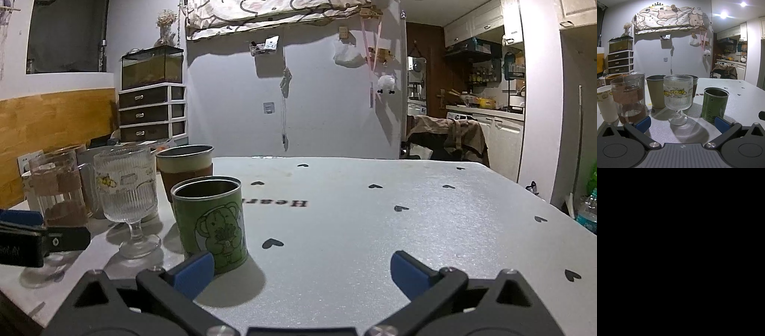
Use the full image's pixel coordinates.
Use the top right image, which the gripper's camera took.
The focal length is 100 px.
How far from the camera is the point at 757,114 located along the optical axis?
27.5cm

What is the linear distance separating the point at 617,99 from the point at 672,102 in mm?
125

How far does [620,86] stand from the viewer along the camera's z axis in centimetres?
16.8

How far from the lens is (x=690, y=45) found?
1295 millimetres

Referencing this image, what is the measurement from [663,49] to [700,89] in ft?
3.194

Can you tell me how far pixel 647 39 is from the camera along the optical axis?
1207 mm

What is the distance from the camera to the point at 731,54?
3.048 metres

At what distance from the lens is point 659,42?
1244 millimetres

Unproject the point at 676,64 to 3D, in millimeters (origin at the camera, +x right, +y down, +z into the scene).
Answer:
(-60, -285, 1358)

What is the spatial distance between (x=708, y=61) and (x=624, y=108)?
136.8cm

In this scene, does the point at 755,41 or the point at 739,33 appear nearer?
the point at 755,41

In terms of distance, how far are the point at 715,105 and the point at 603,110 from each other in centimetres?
31.2

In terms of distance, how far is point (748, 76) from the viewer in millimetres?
1770

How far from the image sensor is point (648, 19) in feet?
3.594

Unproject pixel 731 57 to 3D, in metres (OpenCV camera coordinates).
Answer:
(1.805, -1.018, 3.077)

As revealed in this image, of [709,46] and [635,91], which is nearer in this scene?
[635,91]

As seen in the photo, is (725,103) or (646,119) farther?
(725,103)
